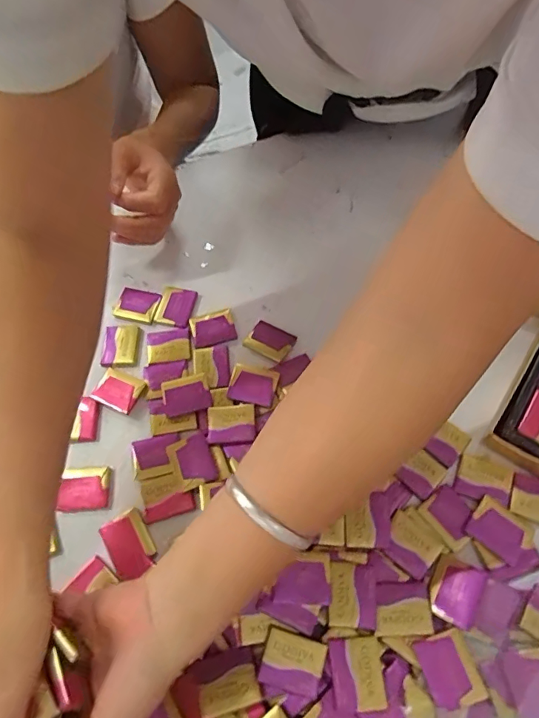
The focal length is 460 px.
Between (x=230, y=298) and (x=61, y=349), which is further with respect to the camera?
(x=230, y=298)

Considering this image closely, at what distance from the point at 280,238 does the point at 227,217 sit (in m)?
0.064

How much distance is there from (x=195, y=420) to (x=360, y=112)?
1.144ft

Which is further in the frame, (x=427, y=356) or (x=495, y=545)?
(x=495, y=545)

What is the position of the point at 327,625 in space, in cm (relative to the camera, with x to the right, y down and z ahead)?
(3.9, 17.8, 30.8)

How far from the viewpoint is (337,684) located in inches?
11.47

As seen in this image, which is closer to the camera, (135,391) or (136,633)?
(136,633)

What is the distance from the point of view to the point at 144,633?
0.248 meters

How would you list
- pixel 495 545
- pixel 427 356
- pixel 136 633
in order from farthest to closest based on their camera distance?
1. pixel 495 545
2. pixel 136 633
3. pixel 427 356

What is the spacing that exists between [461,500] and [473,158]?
260 mm

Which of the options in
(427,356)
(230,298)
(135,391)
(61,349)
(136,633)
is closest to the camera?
(427,356)

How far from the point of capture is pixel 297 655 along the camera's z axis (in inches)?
11.62

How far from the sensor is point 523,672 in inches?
11.55

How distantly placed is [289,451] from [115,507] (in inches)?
7.71

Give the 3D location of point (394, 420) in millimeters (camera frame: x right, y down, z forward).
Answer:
(58, 29, 217)

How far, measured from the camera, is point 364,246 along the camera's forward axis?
459 millimetres

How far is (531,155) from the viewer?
0.545 ft

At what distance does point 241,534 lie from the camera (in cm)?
24.6

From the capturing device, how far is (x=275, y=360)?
0.404 m

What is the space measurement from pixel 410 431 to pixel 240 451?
18.7 centimetres

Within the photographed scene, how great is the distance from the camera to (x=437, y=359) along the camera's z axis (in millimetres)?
209

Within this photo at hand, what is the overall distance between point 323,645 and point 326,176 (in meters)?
0.436

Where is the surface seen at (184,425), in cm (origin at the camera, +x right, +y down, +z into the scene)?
(-7.2, 5.6, 39.1)
